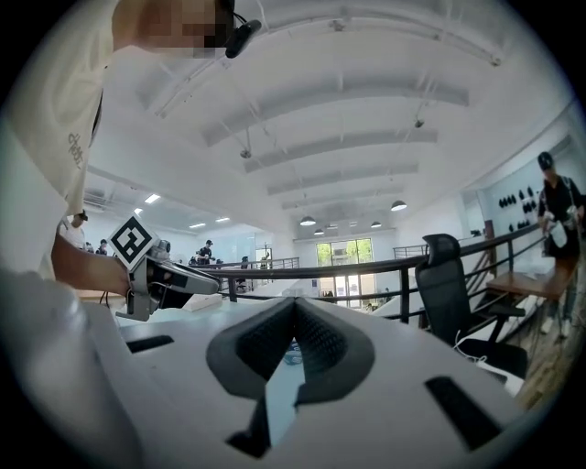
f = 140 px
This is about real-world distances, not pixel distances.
* **d(point (215,301), point (179,172)):** 2.5 m.
* **distance from point (173,222) to point (219,150):** 4.1 m.
* **point (251,216) to point (224,182) straight line:** 1.3 m.
* **point (251,216)-point (224,182) closer to camera:** Point (224,182).
* **point (219,150) depth value:** 2.8 m.
* **point (234,281) or point (215,301) farther away:** Point (234,281).
